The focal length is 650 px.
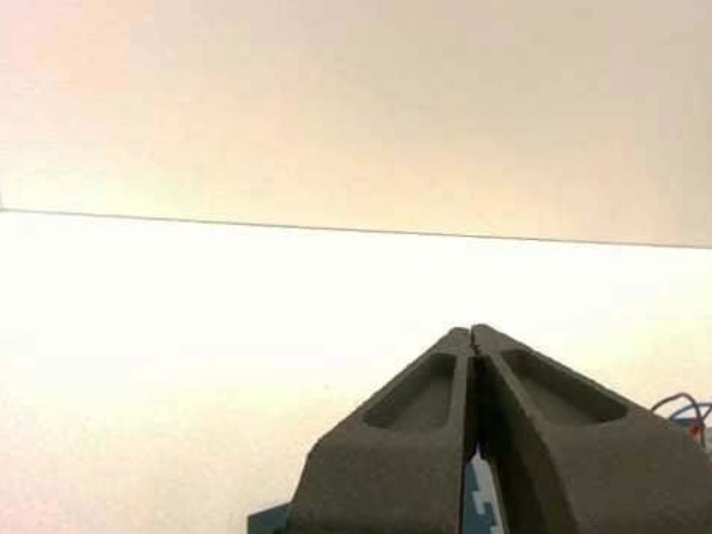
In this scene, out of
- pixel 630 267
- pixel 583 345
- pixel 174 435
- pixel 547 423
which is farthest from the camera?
pixel 630 267

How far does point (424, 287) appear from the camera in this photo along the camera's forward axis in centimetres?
67.5

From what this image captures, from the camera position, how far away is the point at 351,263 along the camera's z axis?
2.282 ft

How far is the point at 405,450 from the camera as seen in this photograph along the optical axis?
83 mm

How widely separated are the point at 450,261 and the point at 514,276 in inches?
2.84

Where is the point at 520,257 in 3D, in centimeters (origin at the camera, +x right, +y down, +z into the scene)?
(18.8, -1.1, 72.3)

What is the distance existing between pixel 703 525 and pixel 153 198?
699 mm

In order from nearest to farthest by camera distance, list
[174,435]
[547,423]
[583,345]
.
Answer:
1. [547,423]
2. [174,435]
3. [583,345]

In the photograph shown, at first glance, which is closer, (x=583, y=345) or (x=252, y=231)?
(x=583, y=345)

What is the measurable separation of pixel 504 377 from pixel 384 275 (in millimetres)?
579

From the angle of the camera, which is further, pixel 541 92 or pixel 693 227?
pixel 693 227

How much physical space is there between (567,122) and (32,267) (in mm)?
546

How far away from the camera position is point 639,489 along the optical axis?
0.070 metres

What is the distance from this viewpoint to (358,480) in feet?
0.253

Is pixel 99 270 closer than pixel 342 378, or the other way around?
pixel 342 378

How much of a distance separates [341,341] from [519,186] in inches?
10.45

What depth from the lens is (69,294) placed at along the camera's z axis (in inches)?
24.85

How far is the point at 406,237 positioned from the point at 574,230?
19.7cm

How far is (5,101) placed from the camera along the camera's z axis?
64.4 cm

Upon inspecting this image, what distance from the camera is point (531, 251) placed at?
734 mm

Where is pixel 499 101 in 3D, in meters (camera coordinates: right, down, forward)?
(0.145, -0.167, 0.638)

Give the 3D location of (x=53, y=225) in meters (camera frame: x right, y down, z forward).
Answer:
(-0.310, -0.043, 0.706)

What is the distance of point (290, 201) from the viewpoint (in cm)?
71.5
